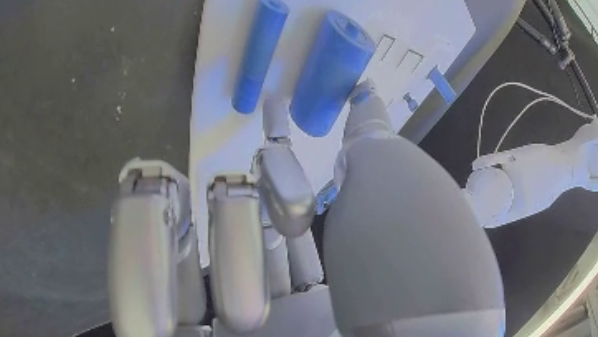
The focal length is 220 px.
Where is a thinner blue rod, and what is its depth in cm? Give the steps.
Position in the image: (260, 53)
Edge pixels: (238, 112), (275, 0)
Size in the image = √((275 − 238)² + (112 − 0)²) = 118 px
Real size ≈ 4.9 cm
Distance = focal length × real size / size in the image = 220 × 4.9 / 118 = 9.1 cm
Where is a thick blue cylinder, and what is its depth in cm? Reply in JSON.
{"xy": [331, 70], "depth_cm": 11.7}
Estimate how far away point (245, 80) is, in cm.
10.1
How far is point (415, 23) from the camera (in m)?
0.184
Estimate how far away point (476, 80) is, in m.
0.657
